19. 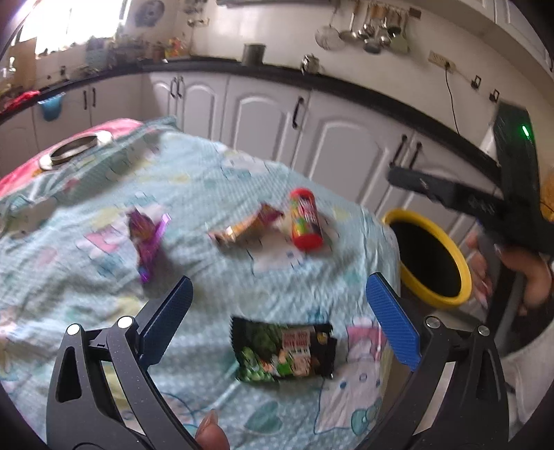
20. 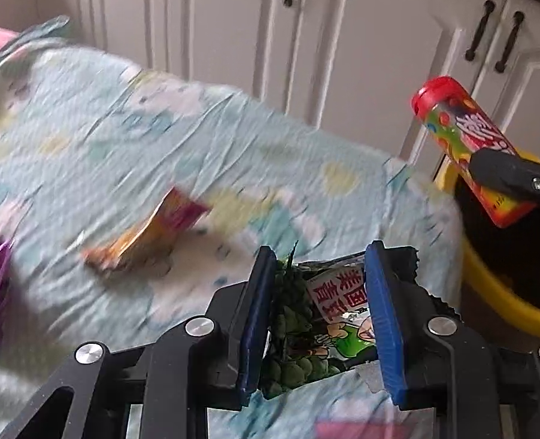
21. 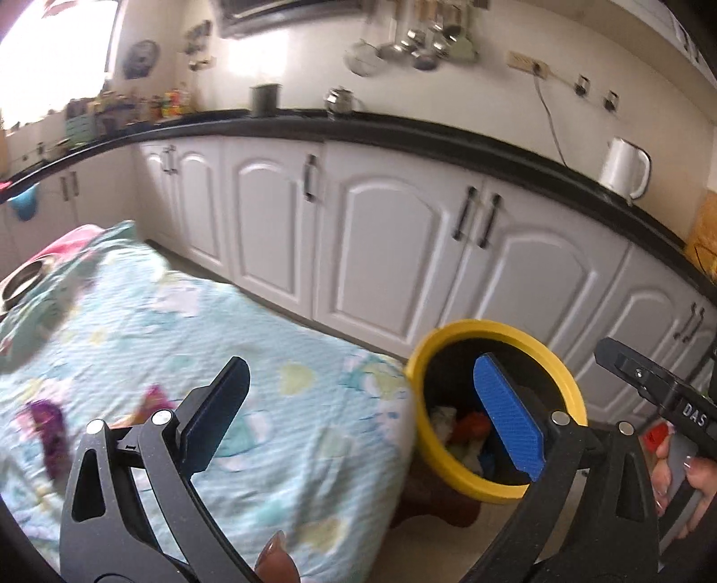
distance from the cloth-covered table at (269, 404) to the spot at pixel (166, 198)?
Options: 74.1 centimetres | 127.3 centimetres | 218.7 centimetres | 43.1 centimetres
127.3 centimetres
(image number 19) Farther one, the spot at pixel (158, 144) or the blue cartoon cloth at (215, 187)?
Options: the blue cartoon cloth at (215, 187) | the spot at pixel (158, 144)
the spot at pixel (158, 144)
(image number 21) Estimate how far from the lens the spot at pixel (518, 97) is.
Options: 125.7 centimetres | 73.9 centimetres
73.9 centimetres
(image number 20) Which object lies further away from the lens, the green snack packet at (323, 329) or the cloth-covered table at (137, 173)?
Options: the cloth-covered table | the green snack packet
the cloth-covered table
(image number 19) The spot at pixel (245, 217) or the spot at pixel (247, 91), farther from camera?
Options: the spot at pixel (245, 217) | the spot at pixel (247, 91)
the spot at pixel (247, 91)
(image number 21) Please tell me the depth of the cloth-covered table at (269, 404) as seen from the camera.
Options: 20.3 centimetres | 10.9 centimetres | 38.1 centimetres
20.3 centimetres
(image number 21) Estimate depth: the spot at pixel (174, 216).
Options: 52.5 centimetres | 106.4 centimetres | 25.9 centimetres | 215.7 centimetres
106.4 centimetres
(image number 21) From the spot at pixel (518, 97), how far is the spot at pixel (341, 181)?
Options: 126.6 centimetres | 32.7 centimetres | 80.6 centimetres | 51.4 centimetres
80.6 centimetres
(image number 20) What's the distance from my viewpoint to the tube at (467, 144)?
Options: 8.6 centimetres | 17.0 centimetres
17.0 centimetres
